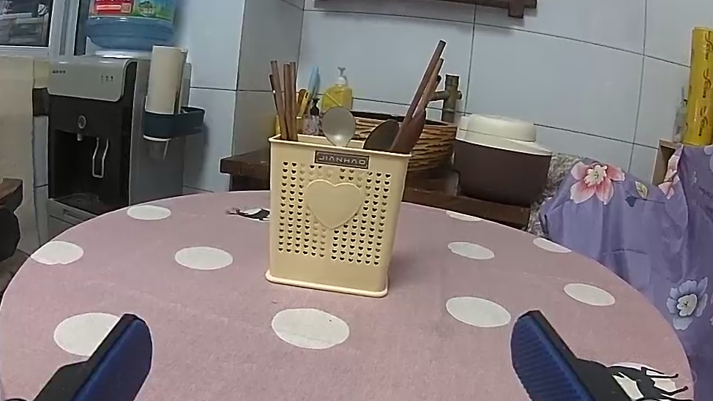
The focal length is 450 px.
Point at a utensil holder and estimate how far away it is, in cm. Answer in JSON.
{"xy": [332, 199], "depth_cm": 45.5}
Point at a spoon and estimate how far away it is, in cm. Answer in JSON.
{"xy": [337, 119], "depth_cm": 47.5}
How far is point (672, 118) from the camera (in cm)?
118.0
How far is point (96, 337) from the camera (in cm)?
32.7
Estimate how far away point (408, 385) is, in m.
0.322
